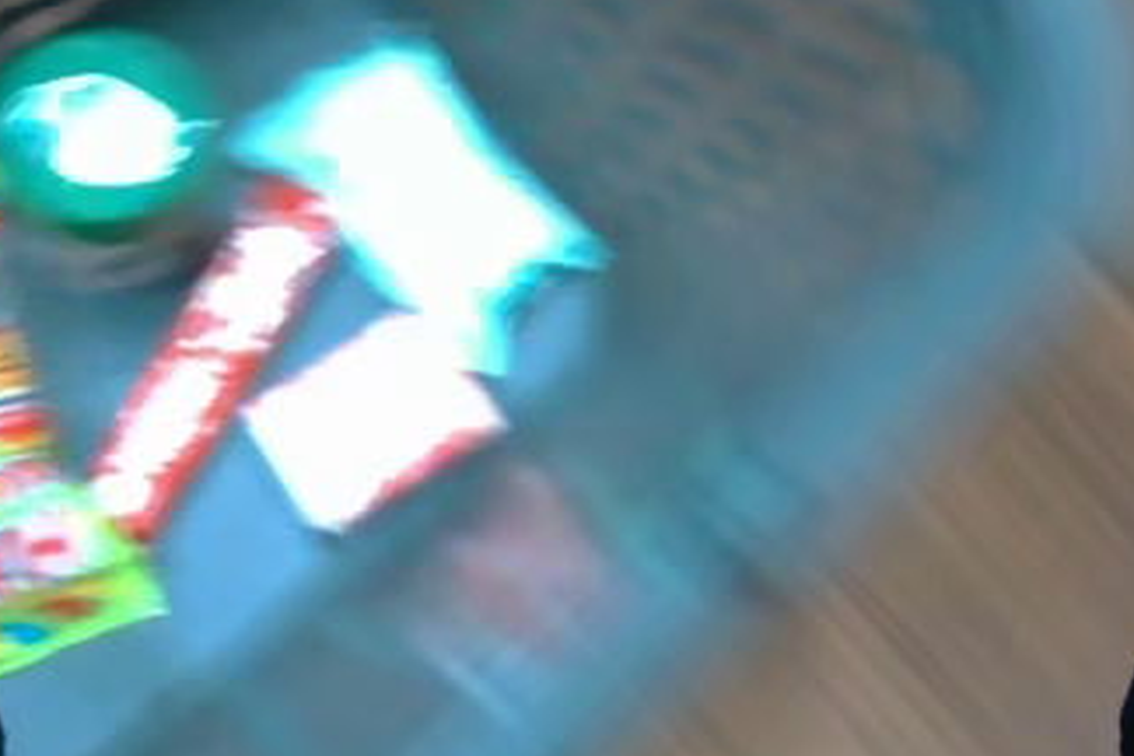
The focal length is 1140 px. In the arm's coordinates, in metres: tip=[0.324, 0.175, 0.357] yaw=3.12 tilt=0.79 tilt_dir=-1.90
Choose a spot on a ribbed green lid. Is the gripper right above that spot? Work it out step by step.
Ribbed green lid: pixel (92, 110)
Going straight down, the gripper lands at: (284, 651)
Gap right in the image ≈ -0.074 m
Gap up in the image ≈ 0.159 m
Image right, in the arm's axes = (cos(yaw), sin(yaw)) = (cos(3.12), sin(3.12)) = (-1.000, 0.022)
Image up, in the arm's axes = (-sin(yaw), cos(yaw)) = (-0.022, -1.000)
Move = gap right * image right + gap up * image up = -0.074 * (-1.000, 0.022) + 0.159 * (-0.022, -1.000) = (0.071, -0.161) m
New position = tip + move = (0.324, 0.175) + (0.071, -0.161) = (0.395, 0.014) m
Distance to move = sqrt(0.071^2 + (-0.161)^2) = 0.176 m
Lined up (within 0.02 m)? 0.176 >= 0.02, so no
